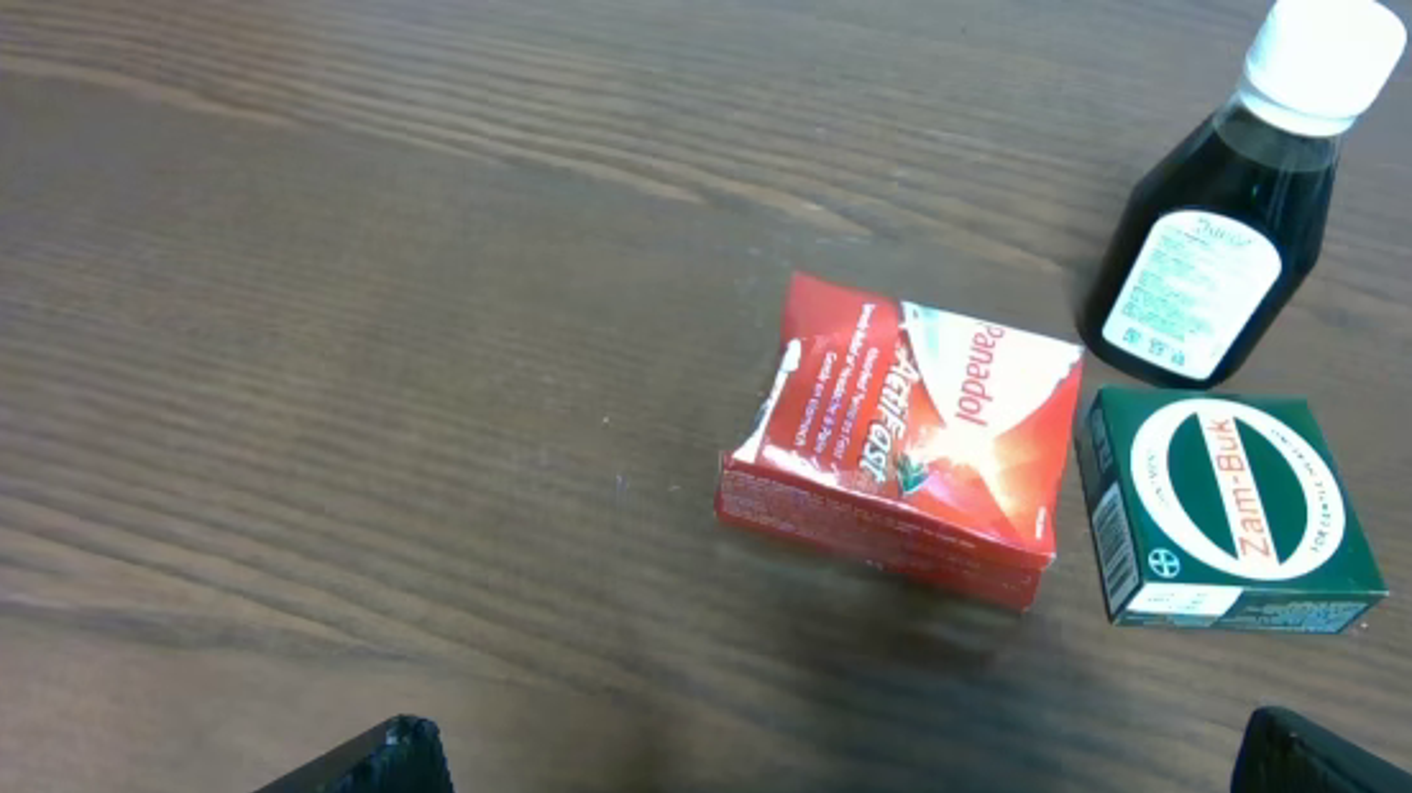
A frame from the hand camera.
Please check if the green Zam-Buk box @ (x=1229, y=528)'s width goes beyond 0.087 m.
no
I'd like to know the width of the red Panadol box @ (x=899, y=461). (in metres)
approximately 0.076 m
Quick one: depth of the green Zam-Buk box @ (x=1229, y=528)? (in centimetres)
approximately 21.1 cm
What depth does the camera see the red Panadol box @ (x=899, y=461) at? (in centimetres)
approximately 20.6 cm
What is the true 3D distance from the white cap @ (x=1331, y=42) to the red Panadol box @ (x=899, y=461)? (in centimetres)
approximately 13.7 cm
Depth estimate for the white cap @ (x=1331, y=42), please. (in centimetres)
approximately 18.6 cm
